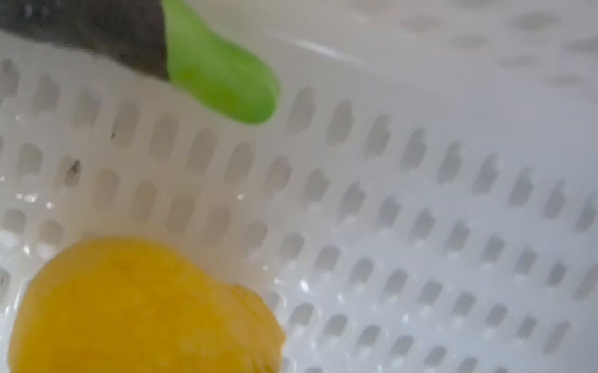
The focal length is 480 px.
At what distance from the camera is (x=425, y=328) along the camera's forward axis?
0.476 feet

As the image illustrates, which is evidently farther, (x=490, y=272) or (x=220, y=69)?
(x=490, y=272)

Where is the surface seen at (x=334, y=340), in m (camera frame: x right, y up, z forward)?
(0.007, -0.037, 0.139)

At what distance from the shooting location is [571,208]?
0.144m

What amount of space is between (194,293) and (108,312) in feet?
0.054

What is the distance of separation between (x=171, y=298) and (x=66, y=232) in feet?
0.134

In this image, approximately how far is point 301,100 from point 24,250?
7.5 centimetres

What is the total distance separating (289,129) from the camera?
11.5cm

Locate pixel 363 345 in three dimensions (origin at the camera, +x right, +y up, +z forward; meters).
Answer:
(0.014, -0.038, 0.142)

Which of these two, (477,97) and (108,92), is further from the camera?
(477,97)

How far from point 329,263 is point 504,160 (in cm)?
4.6

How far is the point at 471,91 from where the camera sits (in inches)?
4.74

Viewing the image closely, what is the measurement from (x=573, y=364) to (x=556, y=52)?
9.3 cm

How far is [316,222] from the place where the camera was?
0.412 feet

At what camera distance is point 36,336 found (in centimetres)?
7.6

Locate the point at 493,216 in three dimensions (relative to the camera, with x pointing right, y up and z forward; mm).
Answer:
(44, -6, 139)

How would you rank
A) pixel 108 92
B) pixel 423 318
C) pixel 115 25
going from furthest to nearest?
pixel 423 318, pixel 108 92, pixel 115 25

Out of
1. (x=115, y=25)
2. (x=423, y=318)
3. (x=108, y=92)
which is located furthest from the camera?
(x=423, y=318)

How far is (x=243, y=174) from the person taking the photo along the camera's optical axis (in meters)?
0.116

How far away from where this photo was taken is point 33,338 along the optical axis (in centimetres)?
7.6

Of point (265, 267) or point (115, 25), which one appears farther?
point (265, 267)

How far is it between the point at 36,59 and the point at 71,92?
0.010 metres

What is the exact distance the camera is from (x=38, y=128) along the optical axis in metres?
0.098
